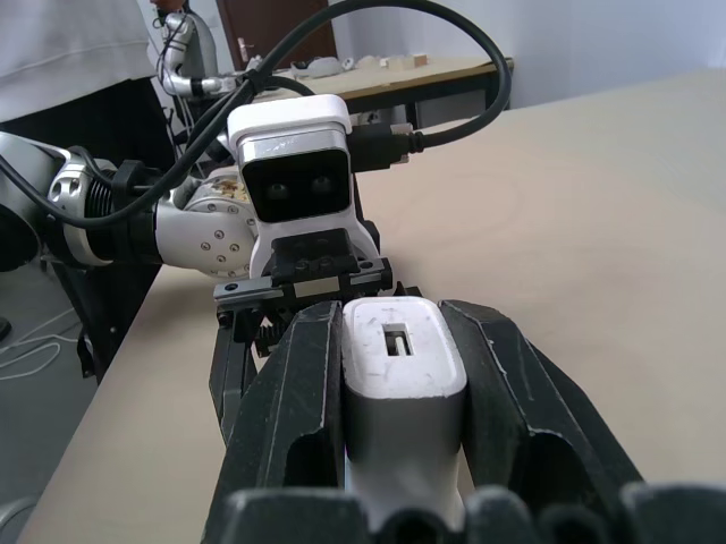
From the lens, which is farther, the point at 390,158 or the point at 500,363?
the point at 390,158

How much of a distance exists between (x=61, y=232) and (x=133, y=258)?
1.63 inches

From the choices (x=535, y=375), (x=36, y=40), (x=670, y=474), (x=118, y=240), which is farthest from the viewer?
(x=36, y=40)

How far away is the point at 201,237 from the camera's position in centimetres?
27.1

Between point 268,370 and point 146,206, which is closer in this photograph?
point 268,370

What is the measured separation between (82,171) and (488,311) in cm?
27.3

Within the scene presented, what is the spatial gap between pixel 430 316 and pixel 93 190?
255 mm

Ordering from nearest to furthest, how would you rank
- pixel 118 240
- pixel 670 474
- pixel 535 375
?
1. pixel 535 375
2. pixel 670 474
3. pixel 118 240

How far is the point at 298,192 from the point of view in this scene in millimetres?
180

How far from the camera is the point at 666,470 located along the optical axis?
0.521ft

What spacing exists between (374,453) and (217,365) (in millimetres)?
99

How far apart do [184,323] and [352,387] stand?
26.4 cm

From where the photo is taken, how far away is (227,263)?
28.1 centimetres

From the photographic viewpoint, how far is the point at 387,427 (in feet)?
0.248

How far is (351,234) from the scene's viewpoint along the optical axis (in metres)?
0.207

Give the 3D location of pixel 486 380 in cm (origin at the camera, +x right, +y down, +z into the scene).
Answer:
(2.0, 1.7, 7.0)

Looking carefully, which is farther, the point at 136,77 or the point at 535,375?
the point at 136,77

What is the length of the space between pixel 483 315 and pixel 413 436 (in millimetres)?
25

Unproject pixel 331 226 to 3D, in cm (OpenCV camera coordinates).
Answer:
(-1.1, -2.0, 20.0)

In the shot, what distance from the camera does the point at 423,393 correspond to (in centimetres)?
7.3

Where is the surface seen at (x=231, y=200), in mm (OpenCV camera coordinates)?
(-74, -43, 265)

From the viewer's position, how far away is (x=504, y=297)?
0.873 feet

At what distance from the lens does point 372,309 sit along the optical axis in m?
0.095
